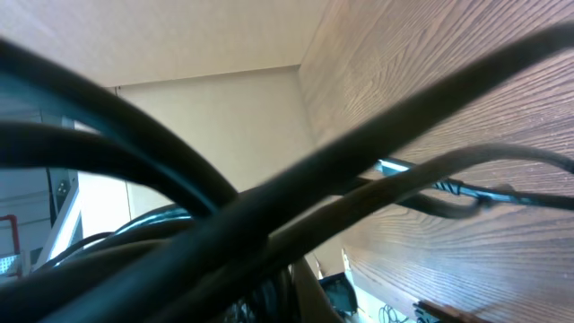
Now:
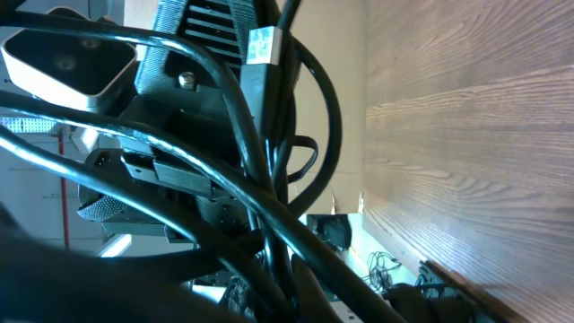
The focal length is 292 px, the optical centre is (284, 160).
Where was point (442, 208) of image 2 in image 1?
[413, 243]
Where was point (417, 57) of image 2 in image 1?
[348, 114]
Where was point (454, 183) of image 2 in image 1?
[414, 217]
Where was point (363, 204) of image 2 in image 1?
[348, 259]
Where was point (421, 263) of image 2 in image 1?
[415, 305]
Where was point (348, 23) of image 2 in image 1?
[286, 98]
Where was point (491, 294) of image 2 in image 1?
[483, 319]
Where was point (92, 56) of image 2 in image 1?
moved
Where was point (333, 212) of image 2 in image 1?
[320, 276]
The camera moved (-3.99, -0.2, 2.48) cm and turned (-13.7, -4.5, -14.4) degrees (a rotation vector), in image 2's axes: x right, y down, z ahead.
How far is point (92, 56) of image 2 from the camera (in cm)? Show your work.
Same point in image 1: it moved, so can't triangulate
Estimated depth ≈ 14.7 cm
